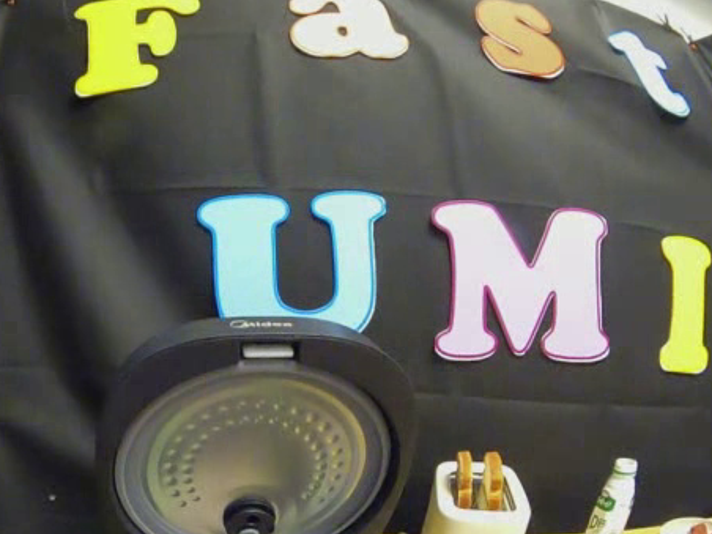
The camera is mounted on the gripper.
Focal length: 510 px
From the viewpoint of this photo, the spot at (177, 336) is 29 cm away.
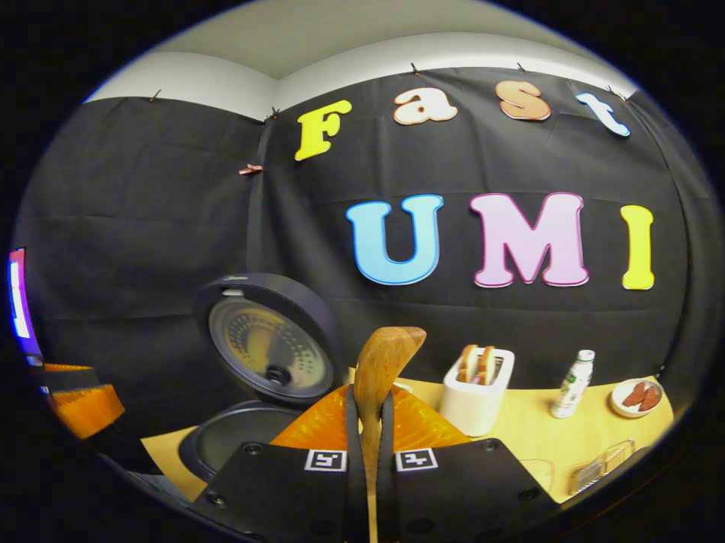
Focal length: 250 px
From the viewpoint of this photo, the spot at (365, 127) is 80 cm away.
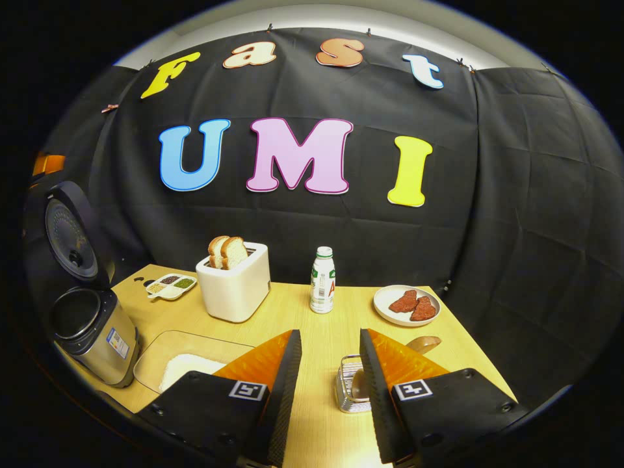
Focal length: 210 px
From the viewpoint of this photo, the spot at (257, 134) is 66 cm away.
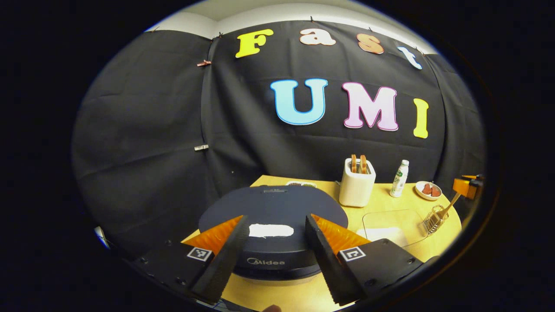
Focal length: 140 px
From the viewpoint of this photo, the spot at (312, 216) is 13 cm away.
